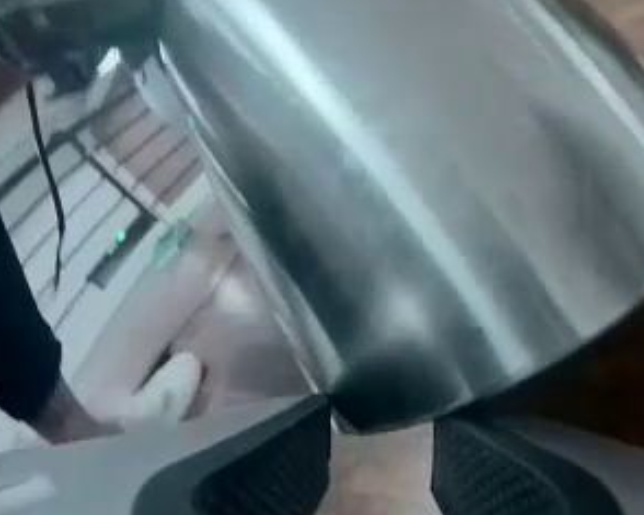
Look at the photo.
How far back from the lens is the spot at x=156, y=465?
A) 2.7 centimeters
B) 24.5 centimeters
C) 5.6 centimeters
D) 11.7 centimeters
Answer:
C
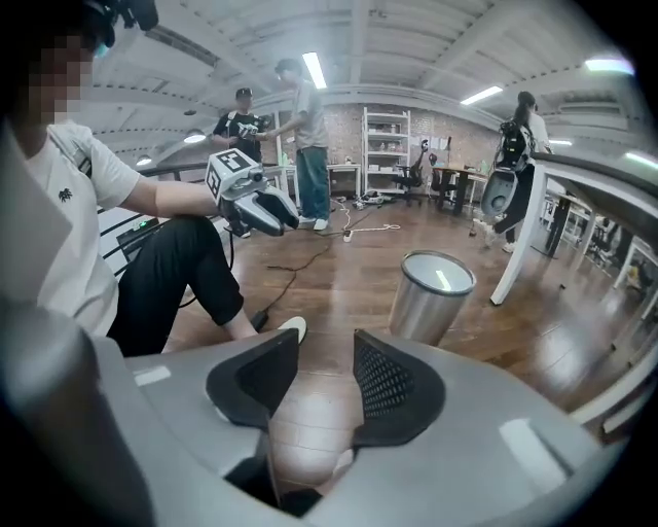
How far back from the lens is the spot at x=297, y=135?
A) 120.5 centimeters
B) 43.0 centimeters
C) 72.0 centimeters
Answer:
A
